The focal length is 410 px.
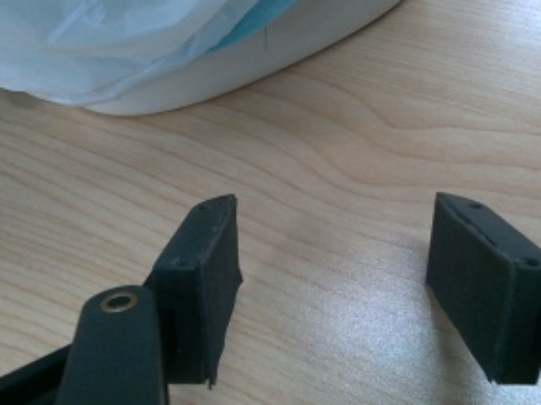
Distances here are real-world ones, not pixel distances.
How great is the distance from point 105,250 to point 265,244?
0.049 meters

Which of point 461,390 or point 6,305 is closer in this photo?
point 461,390

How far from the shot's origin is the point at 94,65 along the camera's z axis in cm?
10.8

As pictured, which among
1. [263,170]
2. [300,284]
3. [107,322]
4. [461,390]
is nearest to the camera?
[107,322]

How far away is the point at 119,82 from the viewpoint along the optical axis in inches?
4.58

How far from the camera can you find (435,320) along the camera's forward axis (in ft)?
0.333

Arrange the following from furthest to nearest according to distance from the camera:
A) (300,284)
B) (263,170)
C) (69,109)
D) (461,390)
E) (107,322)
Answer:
(69,109) > (263,170) > (300,284) > (461,390) > (107,322)

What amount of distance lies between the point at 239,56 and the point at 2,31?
2.65 inches

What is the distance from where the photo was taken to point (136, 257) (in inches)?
4.95

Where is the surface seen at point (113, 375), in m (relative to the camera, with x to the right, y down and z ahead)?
(-0.020, 0.022, 0.053)

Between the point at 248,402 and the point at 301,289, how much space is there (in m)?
0.031

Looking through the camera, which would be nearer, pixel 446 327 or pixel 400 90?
pixel 446 327

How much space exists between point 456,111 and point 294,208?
0.212ft

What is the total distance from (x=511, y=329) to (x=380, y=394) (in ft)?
0.133

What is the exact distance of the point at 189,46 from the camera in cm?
10.6

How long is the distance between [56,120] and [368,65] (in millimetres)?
121

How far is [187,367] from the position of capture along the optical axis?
0.240 ft

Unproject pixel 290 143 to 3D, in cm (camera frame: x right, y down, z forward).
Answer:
(0.7, -2.0, 13.9)

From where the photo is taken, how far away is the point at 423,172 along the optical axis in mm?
125

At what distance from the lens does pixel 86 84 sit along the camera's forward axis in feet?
0.381

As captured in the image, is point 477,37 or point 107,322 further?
point 477,37

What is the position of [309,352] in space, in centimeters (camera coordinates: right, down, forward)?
(1.0, 3.8, 10.3)

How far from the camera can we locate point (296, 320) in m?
0.108
